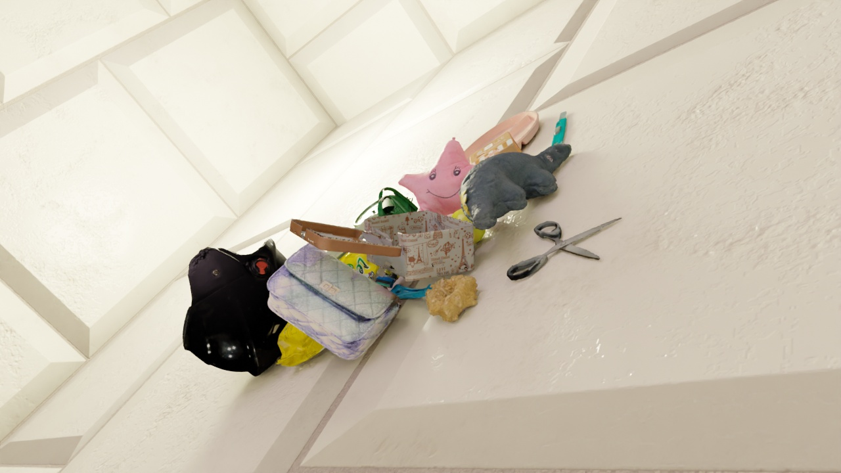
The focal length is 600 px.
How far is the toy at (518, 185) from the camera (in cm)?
101.0
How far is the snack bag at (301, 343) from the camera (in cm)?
111.5
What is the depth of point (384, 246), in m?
0.93
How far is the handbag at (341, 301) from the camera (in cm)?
98.1
